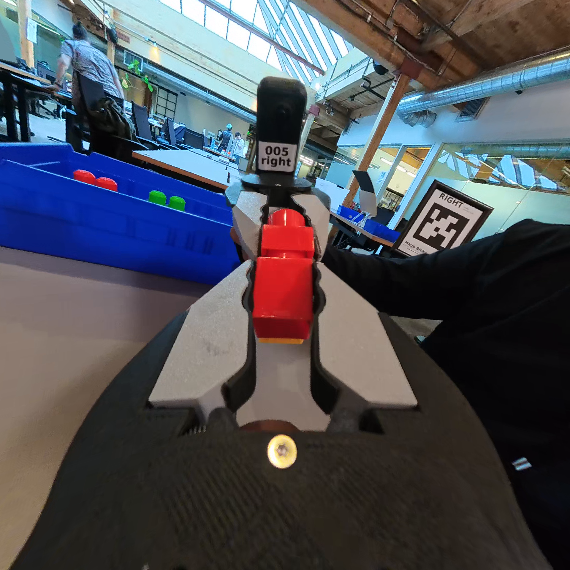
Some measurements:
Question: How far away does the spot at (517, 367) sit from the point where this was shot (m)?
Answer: 0.294 m.

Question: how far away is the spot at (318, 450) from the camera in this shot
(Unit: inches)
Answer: 2.0 in.

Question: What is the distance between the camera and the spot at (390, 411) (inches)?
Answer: 2.4 in.

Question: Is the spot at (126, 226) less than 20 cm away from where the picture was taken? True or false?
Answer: False.

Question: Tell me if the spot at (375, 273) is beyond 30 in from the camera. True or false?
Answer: False.

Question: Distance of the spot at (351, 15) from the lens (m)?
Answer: 3.176 m.

